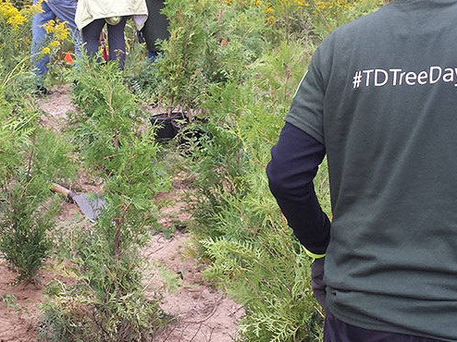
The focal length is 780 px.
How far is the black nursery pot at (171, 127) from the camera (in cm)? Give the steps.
Opposite edges: (150, 120), (188, 120)
Real size ≈ 27.1 cm
Size in pixels = 188 − 150 = 38 px
Depth = focal length × real size ÷ size in pixels = 780 × 27.1 ÷ 38 = 556.3 cm
